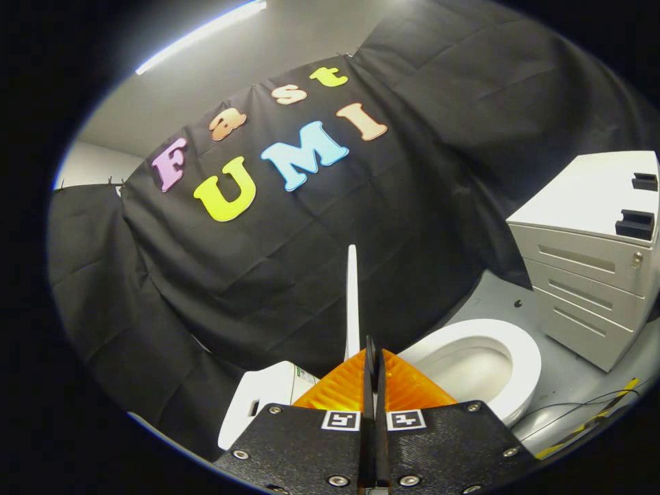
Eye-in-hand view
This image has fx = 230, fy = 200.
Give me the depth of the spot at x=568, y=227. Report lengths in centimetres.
22.3cm from the camera.
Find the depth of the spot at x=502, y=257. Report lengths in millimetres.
Estimated at 963mm.
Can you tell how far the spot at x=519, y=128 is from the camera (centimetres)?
55.5cm.
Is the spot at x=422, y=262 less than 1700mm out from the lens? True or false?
true
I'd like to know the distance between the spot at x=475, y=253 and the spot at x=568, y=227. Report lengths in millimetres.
About 909mm.
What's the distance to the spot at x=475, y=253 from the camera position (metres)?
Around 1.044m.
